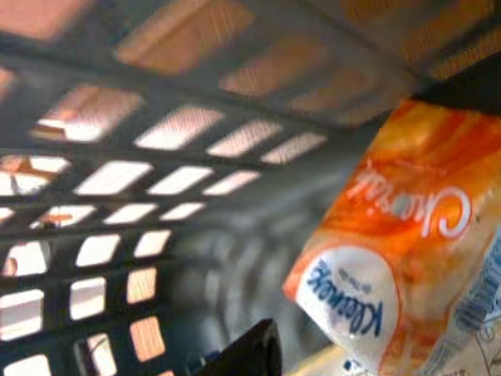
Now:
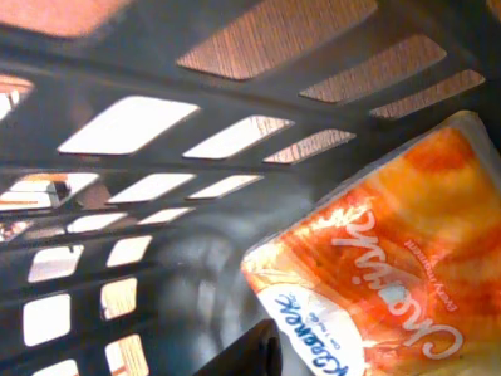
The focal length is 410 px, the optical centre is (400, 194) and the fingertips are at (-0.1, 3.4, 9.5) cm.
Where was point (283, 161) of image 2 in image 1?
[274, 162]
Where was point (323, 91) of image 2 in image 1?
[302, 102]
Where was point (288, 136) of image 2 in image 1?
[278, 138]
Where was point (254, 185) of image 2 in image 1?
[251, 184]
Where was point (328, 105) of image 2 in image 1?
[305, 116]
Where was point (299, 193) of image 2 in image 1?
[286, 189]
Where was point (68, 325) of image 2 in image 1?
[102, 306]
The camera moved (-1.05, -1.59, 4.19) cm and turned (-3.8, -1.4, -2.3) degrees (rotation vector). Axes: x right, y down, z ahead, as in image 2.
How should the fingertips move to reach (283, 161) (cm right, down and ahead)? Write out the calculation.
In image 1: (274, 162)
Lens distortion: small
Corrected for the turn = (274, 162) rotated by (3.8, 1.4, 2.3) degrees = (286, 130)
Disparity in y = 130 − 161 = -31 px
Pixels from centre = 130 − 194 = -64 px
Depth = (focal length × move down − pixels from centre × move ahead) / disparity = (410 × (-1.59) − (-64) × 4.19) / (-31) = (-651.9 − (-268.16)) / (-31) = -383.74 / (-31) = 12.4 cm
Right of the camera = (x − centre x) × depth / focal length = (283 − 400) × 12.4 / 410 = -3.5 cm
Down from the camera = (y − centre y) × depth / focal length = (161 − 194) × 12.4 / 410 = -1.0 cm
Offset = (right, down, depth) − fingertips = (-3.5, -1.0, 12.4) − (-0.1, 3.4, 9.5) = (-3.4, -4.4, 2.9) cm
Is that point where the fingertips would close? no
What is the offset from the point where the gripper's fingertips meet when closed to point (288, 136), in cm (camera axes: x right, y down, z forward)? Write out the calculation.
In image 1: (278, 138)
Lens distortion: small
Corrected for the turn = (278, 138) rotated by (3.8, 1.4, 2.3) degrees = (290, 106)
Disparity in y = 106 − 136 = -30 px
Pixels from centre = 106 − 194 = -88 px
Depth = (focal length × move down − pixels from centre × move ahead) / disparity = (410 × (-1.59) − (-88) × 4.19) / (-30) = (-651.9 − (-368.72)) / (-30) = -283.18 / (-30) = 9.4 cm
Right of the camera = (x − centre x) × depth / focal length = (288 − 400) × 9.4 / 410 = -2.6 cm
Down from the camera = (y − centre y) × depth / focal length = (136 − 194) × 9.4 / 410 = -1.3 cm
Offset = (right, down, depth) − fingertips = (-2.6, -1.3, 9.4) − (-0.1, 3.4, 9.5) = (-2.5, -4.7, -0.1) cm
Is that point where the fingertips would close? no
